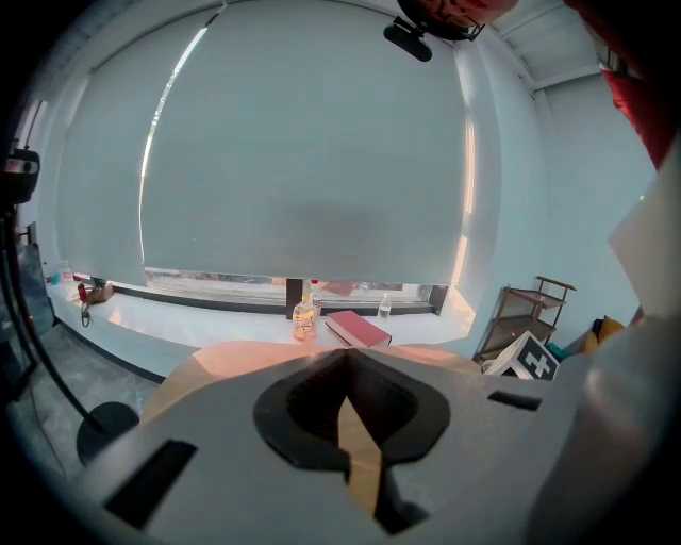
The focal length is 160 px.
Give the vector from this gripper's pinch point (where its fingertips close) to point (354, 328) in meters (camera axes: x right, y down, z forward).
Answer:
(0.049, 0.198, 0.570)

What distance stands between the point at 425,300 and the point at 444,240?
1.647ft

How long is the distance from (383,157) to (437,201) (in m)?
0.36

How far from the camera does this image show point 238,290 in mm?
879

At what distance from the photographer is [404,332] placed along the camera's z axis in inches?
30.42

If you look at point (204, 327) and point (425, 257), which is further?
point (425, 257)

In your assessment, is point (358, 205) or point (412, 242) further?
point (412, 242)

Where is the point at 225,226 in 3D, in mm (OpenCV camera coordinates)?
(-481, -185, 567)

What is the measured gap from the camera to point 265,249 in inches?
24.59

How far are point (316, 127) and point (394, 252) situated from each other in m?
0.65

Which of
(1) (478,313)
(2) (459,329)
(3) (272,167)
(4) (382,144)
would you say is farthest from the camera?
(2) (459,329)

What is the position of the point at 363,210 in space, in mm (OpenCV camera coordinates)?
(93, -261, 662)

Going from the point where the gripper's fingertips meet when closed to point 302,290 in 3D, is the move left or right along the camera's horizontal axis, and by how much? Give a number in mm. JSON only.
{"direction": "left", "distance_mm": 191}

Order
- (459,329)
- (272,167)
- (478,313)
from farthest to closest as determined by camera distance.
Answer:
1. (459,329)
2. (478,313)
3. (272,167)

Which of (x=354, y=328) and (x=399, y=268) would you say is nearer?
(x=354, y=328)

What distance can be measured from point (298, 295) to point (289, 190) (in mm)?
465

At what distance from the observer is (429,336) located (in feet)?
2.44

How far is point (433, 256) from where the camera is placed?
79.8 cm

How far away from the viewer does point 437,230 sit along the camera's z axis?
30.14 inches

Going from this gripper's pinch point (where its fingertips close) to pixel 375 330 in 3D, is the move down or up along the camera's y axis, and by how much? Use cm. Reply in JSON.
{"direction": "down", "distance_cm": 21.2}

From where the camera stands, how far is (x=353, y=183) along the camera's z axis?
0.62 m

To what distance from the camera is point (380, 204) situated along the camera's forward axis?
670 millimetres

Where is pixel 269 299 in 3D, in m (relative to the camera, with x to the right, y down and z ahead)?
(-0.400, 0.160, 0.844)

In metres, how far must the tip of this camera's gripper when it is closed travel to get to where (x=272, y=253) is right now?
0.61

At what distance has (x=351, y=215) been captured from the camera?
65.9cm

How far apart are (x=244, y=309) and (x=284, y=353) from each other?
1.477ft

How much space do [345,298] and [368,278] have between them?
0.31m
